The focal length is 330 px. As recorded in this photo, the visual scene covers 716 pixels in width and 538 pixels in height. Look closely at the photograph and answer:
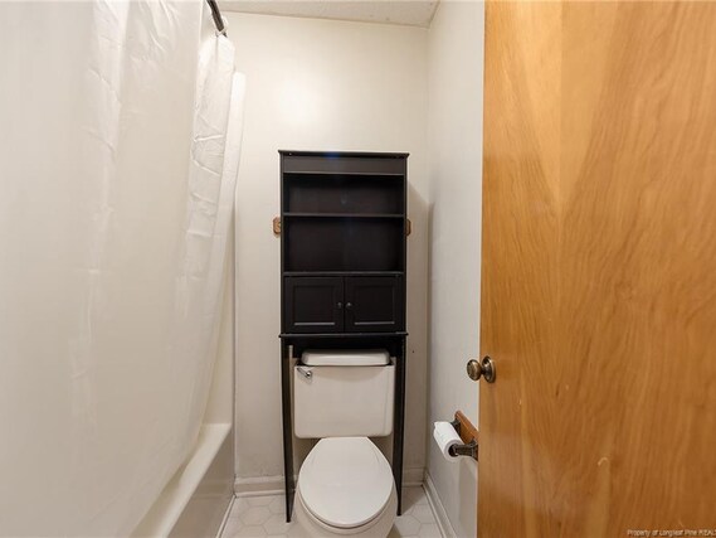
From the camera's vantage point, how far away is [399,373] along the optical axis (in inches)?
59.0

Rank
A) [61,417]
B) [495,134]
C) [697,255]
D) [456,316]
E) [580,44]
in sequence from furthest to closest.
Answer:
[456,316] > [495,134] > [61,417] > [580,44] > [697,255]

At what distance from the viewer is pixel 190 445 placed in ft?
3.79

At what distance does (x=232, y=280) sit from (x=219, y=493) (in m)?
0.91

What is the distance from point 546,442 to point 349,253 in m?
1.19

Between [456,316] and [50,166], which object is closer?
[50,166]

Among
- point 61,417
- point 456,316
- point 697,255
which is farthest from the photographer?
point 456,316

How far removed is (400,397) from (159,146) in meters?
1.30

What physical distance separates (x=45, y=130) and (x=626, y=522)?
940 millimetres

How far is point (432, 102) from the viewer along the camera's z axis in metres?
1.59

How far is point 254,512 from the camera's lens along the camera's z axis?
1.53 m

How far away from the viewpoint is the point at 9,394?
18.4 inches

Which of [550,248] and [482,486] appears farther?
[482,486]

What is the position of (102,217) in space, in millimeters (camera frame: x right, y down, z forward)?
(-461, -93, 603)

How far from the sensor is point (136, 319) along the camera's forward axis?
742 millimetres

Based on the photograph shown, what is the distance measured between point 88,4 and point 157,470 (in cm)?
104

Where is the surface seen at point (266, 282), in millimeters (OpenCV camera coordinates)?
(-454, 69, 1649)

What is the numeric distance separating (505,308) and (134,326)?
791 mm

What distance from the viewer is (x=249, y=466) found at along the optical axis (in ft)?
5.40

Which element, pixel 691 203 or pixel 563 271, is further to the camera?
pixel 563 271

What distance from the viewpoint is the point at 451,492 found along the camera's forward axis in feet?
4.31

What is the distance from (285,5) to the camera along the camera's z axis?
155 cm

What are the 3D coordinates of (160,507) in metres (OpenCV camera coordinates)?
(-0.61, 0.73, 1.03)
